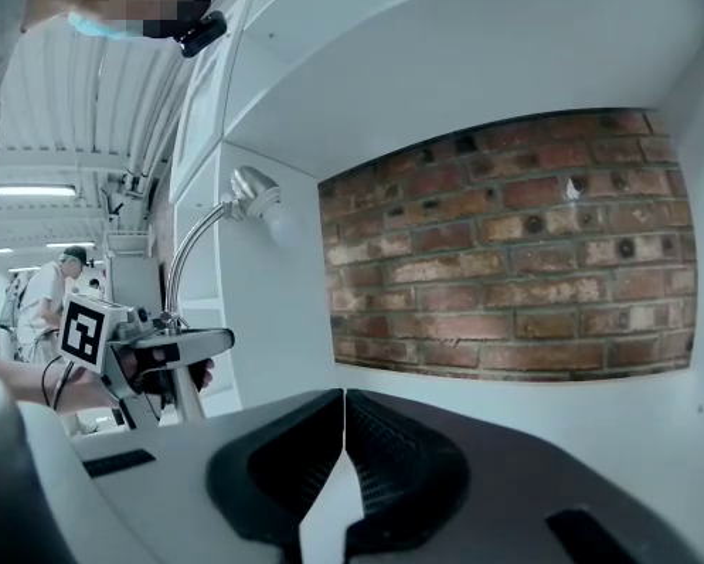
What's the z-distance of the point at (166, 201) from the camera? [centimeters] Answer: 175.1 cm
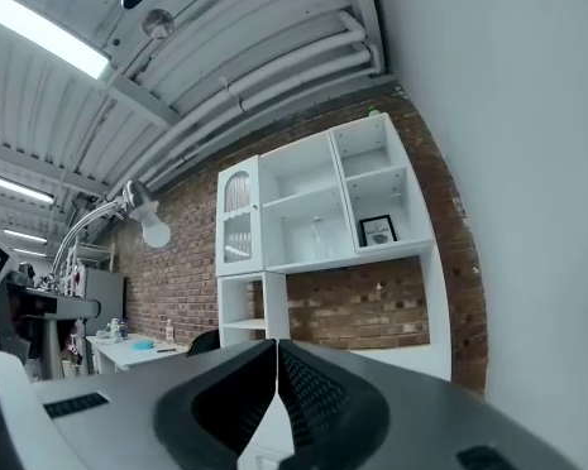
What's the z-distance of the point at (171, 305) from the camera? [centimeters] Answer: 147.4 cm
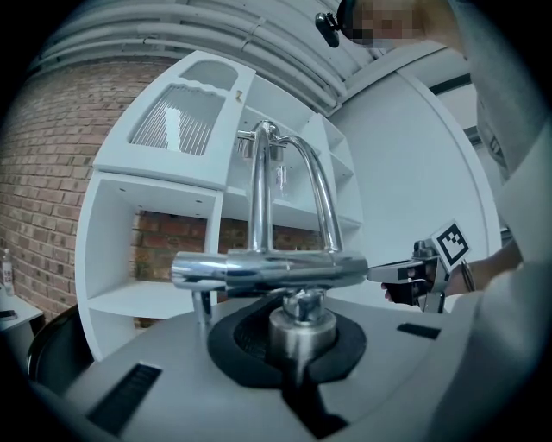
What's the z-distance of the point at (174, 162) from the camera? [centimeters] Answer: 20.0 cm
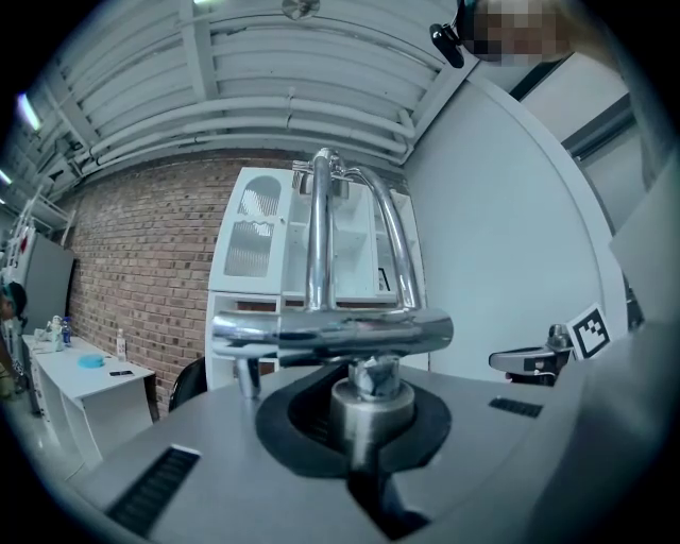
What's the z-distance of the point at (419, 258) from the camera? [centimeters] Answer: 81.7 cm
